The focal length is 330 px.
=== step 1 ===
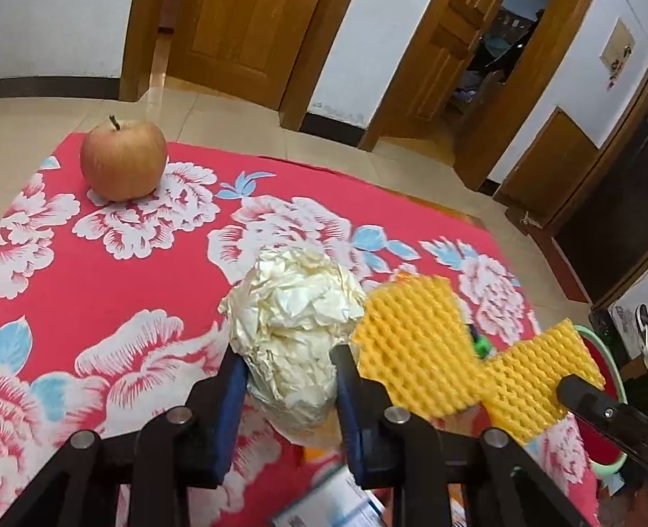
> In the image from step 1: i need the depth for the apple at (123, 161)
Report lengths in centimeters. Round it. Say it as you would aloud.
Nineteen centimetres
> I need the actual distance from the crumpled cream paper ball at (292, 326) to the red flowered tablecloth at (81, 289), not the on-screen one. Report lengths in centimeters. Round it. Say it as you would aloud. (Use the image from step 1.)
Sixteen centimetres
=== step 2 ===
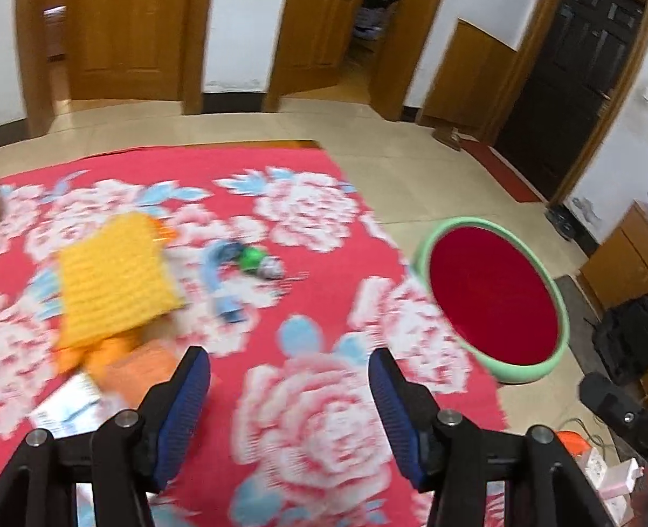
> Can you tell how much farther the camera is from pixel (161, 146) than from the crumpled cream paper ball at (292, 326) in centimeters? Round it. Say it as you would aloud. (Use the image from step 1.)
Twelve centimetres
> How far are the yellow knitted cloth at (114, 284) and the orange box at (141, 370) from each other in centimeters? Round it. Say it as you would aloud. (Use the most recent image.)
Seven centimetres
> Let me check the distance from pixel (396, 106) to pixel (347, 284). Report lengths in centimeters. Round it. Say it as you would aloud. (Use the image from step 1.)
Two hundred fifteen centimetres
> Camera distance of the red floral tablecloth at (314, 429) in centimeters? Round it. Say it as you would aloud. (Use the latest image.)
Twenty centimetres
